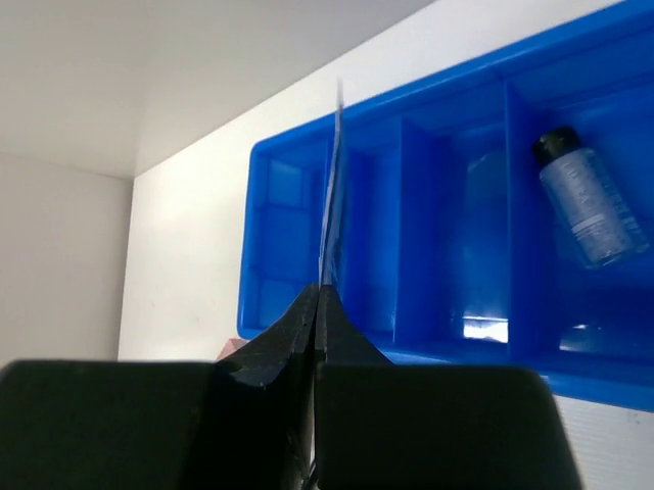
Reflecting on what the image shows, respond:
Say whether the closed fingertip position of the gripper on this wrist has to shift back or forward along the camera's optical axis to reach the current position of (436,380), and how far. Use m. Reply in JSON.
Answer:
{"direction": "back", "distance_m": 0.116}

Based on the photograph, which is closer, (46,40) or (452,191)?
(452,191)

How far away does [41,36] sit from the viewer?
42.3 centimetres

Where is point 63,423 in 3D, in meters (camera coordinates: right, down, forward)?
(-0.021, 0.014, 0.031)

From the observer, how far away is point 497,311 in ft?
0.99

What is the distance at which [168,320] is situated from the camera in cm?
68.3

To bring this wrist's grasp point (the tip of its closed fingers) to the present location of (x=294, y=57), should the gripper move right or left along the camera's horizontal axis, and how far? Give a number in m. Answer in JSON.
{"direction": "left", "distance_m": 0.043}

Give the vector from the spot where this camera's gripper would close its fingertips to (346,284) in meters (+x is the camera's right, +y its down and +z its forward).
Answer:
(0.016, 0.022, 0.239)

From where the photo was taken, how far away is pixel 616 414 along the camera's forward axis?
0.24 m

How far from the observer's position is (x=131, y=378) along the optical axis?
0.03m

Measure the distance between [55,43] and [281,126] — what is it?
262 mm

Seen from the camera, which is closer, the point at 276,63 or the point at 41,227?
the point at 276,63

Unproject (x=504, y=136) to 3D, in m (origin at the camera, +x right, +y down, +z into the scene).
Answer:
(0.132, -0.083, 0.313)

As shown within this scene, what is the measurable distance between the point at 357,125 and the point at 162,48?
26.5 cm

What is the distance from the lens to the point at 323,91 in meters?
0.48

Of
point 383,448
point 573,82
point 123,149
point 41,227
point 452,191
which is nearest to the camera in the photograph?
point 383,448

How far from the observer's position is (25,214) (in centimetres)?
76.1

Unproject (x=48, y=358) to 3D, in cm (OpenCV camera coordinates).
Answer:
(-55.3, 22.5, 76.2)

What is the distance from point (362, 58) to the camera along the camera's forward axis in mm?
443

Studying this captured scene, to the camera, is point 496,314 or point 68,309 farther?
point 68,309

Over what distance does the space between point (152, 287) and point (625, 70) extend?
0.74 metres

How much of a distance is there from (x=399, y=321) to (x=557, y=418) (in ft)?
0.88

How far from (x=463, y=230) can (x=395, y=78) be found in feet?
0.59

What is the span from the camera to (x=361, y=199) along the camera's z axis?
404mm

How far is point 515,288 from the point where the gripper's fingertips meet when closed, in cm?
15.4

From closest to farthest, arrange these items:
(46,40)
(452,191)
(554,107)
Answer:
(554,107)
(452,191)
(46,40)

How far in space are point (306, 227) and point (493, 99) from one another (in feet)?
0.80
